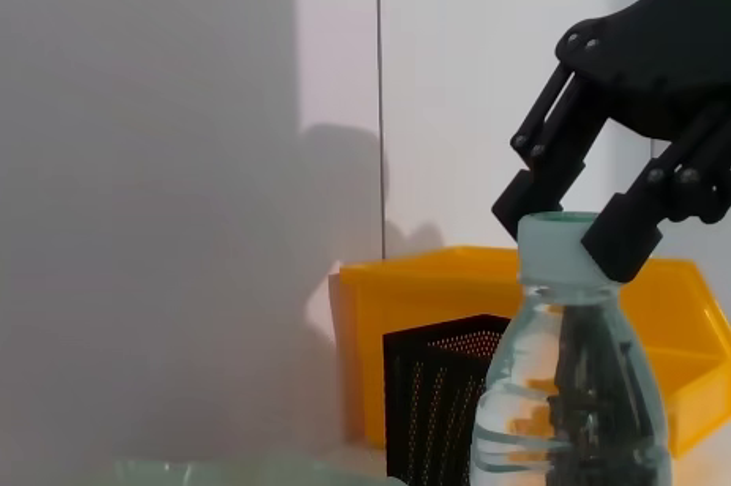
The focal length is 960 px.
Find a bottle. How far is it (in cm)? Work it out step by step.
Location: (570, 461)
Endpoints: (477, 412), (662, 412)
Size in the image = 662 - 477 = 185 px
Actual size: about 5.2 cm
Depth = focal length * actual size / size in the image = 960 * 5.2 / 185 = 27.0 cm
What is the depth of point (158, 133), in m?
0.52
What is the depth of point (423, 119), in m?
0.70
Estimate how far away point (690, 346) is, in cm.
61.9
